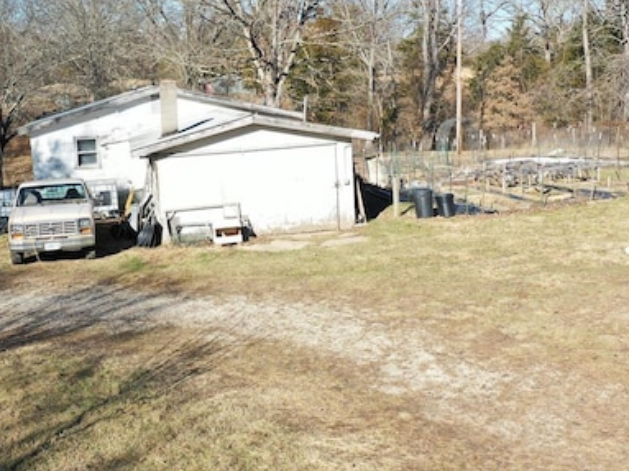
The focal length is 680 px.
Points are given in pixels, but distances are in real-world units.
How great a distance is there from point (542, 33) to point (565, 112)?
10277mm

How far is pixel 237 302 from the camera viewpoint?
1018cm

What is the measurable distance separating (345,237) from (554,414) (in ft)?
31.5

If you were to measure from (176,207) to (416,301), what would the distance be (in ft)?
24.4

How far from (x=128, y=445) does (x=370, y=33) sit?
4036 centimetres

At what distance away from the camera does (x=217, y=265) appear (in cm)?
1314

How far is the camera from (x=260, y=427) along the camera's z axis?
5.68m

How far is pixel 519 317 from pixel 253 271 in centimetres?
506

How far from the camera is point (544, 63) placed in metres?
46.6

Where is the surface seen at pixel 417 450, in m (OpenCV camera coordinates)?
(0.78, 1.65, 5.37)

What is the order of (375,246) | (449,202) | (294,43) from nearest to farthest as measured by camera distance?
(375,246)
(449,202)
(294,43)

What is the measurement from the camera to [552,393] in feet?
21.5

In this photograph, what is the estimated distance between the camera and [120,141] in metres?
21.0

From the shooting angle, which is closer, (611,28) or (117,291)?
(117,291)

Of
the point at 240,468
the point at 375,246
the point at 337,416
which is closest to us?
the point at 240,468

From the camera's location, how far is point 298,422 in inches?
229

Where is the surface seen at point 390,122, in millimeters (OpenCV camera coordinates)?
(4701, -7188, 44370)

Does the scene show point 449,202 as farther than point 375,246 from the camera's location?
Yes

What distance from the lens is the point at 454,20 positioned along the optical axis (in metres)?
45.2

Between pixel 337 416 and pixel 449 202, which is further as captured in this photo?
pixel 449 202

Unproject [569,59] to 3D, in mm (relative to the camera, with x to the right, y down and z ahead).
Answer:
(15979, -11144, 45786)

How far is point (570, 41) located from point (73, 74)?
31763 mm

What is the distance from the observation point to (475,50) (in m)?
49.4
